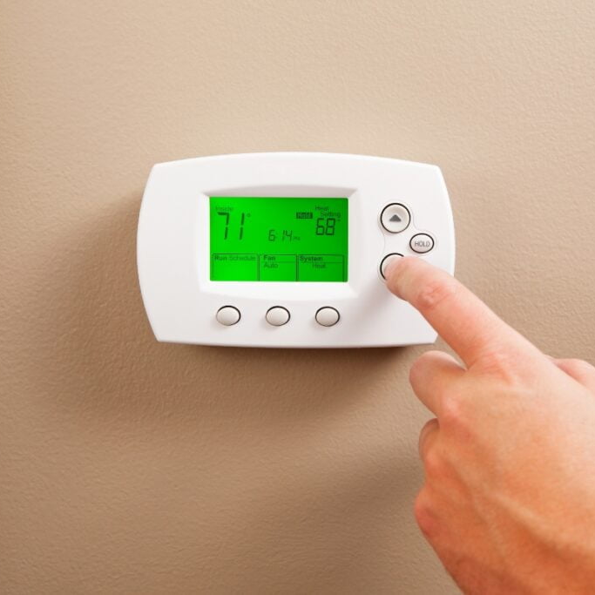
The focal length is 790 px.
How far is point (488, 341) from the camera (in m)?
0.323
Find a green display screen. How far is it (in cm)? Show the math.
Position in the image: (277, 239)
Endpoints: (212, 237), (347, 239)
Apparent span = √((347 − 212)² + (239 − 237)²) = 135 px
True span ≈ 6.4 cm
Depth = focal length × true span ÷ apparent span = 790 × 6.4 ÷ 135 = 37.5 cm
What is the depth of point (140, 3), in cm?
38.8
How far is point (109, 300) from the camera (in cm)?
39.8
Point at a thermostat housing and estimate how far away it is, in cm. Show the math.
Position in the image: (289, 249)
Endpoints: (139, 257), (452, 238)
Apparent span = √((452 − 139)² + (257 − 238)²) = 314 px
True span ≈ 14.8 cm
Depth = focal length × true span ÷ apparent span = 790 × 14.8 ÷ 314 = 37.2 cm
